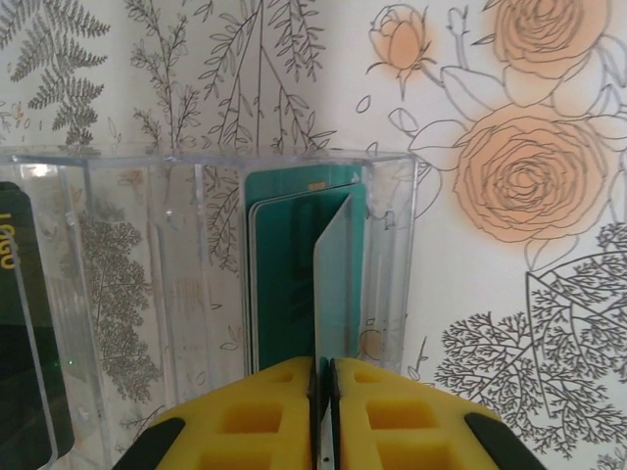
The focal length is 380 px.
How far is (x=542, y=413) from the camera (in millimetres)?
124

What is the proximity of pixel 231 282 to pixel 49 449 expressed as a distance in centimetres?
8.3

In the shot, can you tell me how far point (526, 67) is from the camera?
0.341 feet

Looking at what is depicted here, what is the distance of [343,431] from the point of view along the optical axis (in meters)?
0.059

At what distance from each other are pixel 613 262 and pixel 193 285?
161 millimetres

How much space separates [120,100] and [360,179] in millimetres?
122

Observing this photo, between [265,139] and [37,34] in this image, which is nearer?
[265,139]

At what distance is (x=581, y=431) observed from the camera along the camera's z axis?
120 millimetres

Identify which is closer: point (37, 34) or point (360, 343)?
point (360, 343)

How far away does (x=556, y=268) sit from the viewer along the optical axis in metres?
0.113

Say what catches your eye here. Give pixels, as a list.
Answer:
- pale card (337, 284)
- clear tray (127, 255)

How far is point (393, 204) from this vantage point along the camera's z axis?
129 mm

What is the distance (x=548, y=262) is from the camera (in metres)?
0.113

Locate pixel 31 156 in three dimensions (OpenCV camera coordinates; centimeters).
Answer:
(-15.3, -4.3, 20.3)

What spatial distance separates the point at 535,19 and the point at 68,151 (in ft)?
0.688

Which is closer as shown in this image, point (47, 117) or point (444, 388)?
point (444, 388)

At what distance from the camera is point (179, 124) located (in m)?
0.161

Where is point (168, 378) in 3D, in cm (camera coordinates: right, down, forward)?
(-8.0, 7.7, 20.5)
